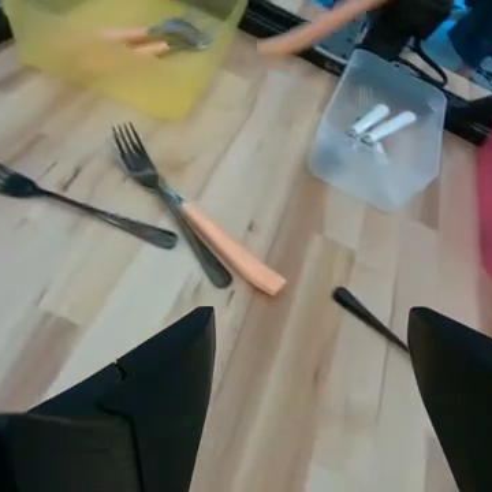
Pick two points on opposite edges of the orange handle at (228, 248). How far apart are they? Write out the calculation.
Real span ≈ 10.5 cm
Edge pixels: (184, 213), (279, 290)
Apparent span = √((279 − 184)² + (290 − 213)²) = 122 px
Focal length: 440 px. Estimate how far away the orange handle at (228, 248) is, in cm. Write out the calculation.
Distance from the camera = focal length × real span ÷ apparent span = 440 × 10.5 ÷ 122 = 37.9 cm
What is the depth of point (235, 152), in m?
0.454
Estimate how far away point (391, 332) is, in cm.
38.2
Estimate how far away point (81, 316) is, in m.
0.306
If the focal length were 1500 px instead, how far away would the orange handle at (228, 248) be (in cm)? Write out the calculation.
Distance from the camera = focal length × real span ÷ apparent span = 1500 × 10.5 ÷ 122 = 129.1 cm
